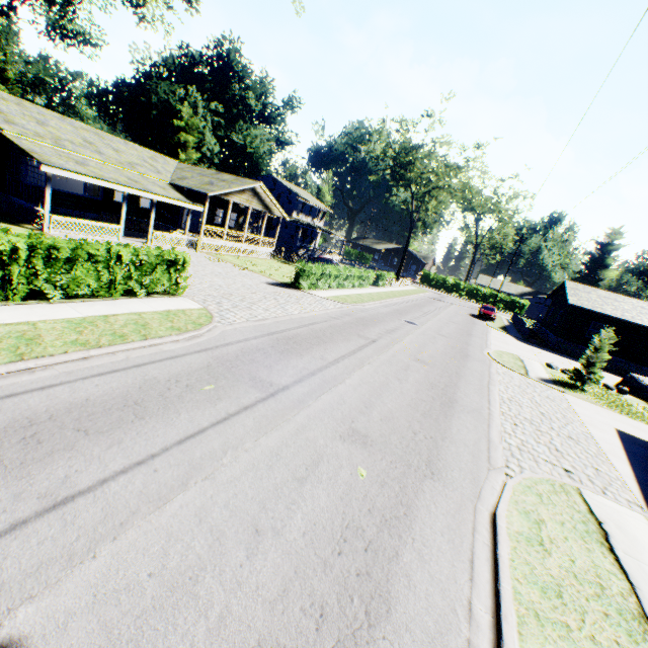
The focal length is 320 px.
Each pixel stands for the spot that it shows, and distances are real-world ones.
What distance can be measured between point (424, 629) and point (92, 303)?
11.2 m

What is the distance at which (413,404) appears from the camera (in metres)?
9.86

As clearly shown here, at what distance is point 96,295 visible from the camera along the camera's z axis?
34.0ft

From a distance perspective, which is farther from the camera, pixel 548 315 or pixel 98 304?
pixel 548 315

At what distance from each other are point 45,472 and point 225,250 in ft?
93.8

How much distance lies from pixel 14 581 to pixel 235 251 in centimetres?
2869

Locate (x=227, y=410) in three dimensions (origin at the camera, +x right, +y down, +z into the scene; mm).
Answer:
(-2061, 1845, 6906)

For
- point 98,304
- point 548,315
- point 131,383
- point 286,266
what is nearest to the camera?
point 131,383

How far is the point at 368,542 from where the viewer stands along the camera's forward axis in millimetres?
4816

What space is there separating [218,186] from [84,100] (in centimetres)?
7456

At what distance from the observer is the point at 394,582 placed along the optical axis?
434cm

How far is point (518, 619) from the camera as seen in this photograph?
4.23 metres

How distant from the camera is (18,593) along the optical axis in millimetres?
3139

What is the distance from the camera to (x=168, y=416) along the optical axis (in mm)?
6188

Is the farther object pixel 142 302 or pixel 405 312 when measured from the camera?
pixel 405 312

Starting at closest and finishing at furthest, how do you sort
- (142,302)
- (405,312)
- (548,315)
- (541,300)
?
(142,302)
(405,312)
(548,315)
(541,300)

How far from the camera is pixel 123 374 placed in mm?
7105

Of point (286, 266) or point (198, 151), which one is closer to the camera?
point (286, 266)

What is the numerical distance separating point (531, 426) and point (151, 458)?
11183 millimetres

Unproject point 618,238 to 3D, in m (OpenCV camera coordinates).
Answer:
(67.46, -19.62, 74.31)

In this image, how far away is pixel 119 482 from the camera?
4578 mm

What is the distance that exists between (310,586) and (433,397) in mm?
7915

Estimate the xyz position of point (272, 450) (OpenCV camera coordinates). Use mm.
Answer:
(-967, 2383, 6125)
